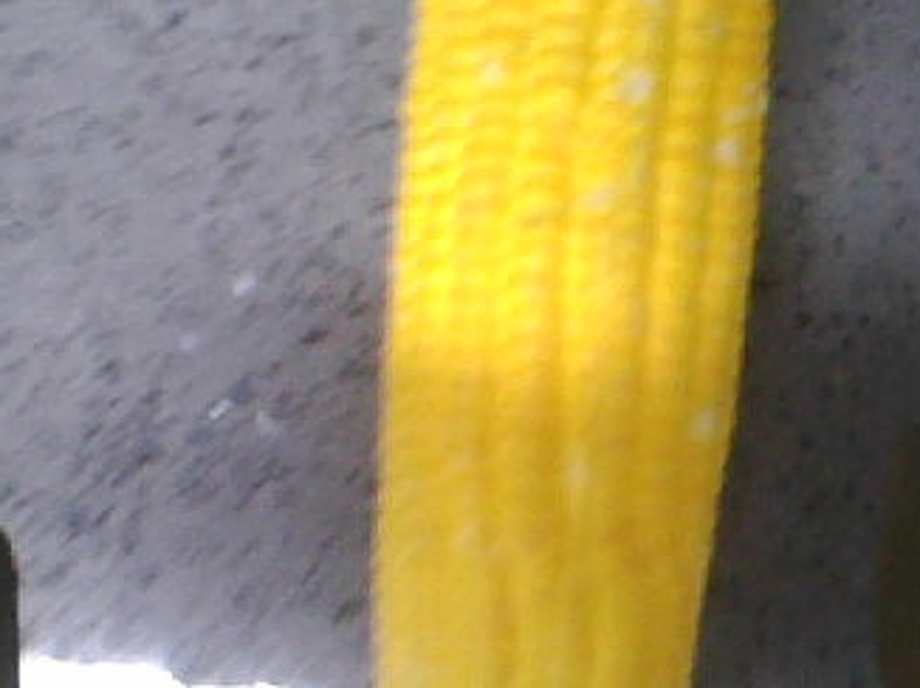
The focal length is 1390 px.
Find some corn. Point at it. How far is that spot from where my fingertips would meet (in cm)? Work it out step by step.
Where the fingertips would meet: at (467, 587), depth ≈ 11.7 cm
Corn: at (594, 1), depth ≈ 18.1 cm
Ahead = object depth − fingertip depth = 18.1 − 11.7 = 6.4 cm
Right of the fingertips ≈ 1.8 cm
Down from the fingertips ≈ -5.9 cm
Distance = √(ahead² + right² + down²) = √(6.4² + 1.8² + (-5.9)²) = 8.9 cm
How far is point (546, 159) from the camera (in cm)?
17.9
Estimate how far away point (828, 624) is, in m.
0.217
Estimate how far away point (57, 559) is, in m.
0.214
